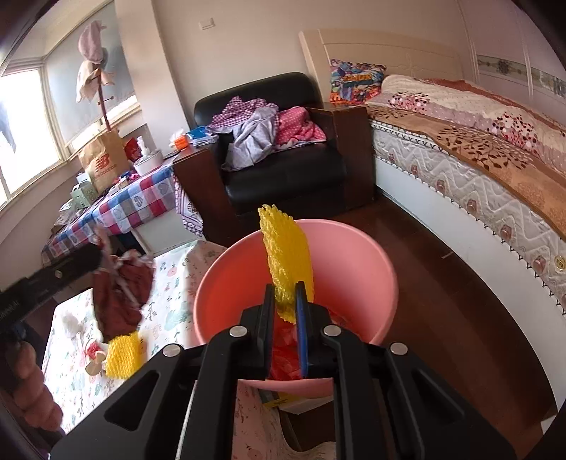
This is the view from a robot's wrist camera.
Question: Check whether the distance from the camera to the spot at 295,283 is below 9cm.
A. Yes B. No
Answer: B

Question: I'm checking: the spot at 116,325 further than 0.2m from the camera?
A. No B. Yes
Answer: A

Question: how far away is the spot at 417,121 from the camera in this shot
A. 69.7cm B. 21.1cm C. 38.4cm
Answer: A

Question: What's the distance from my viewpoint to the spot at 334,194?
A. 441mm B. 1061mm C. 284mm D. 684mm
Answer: B

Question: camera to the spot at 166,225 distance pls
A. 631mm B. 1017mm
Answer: B

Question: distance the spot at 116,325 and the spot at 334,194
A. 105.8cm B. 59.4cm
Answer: A

